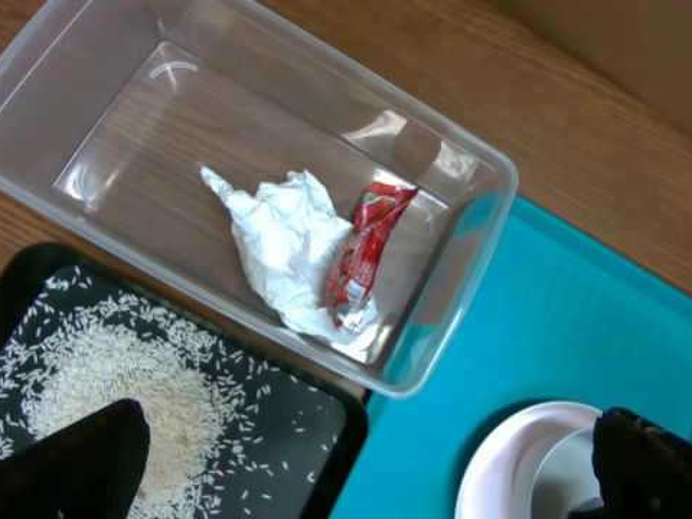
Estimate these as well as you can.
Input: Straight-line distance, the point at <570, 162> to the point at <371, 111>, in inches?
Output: 8.8 inches.
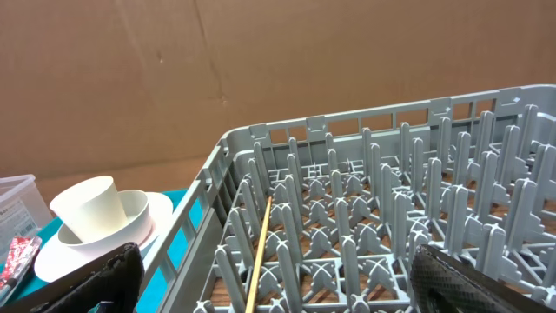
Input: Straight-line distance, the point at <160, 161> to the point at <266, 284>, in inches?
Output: 19.5 inches.
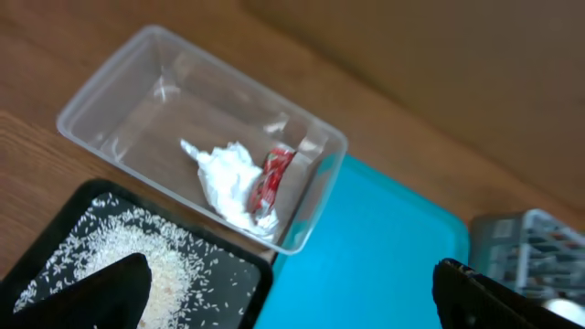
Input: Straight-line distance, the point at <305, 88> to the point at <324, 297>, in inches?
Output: 14.1 inches.
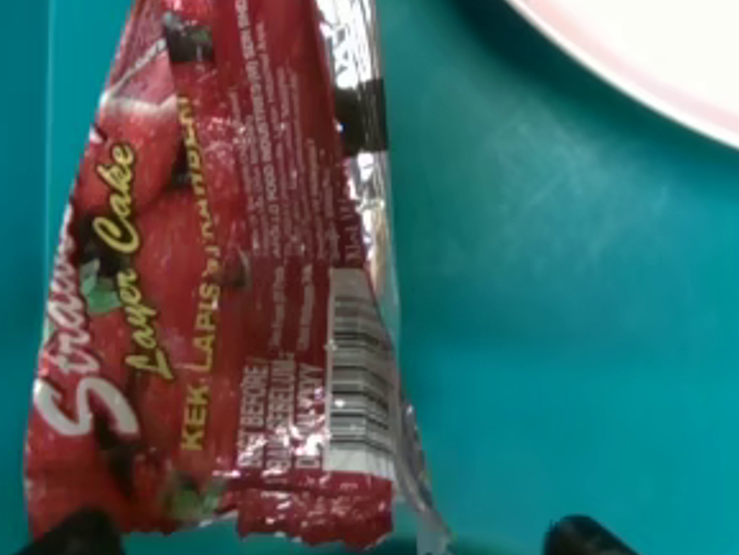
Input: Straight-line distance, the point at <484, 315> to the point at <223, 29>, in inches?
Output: 2.5 inches.
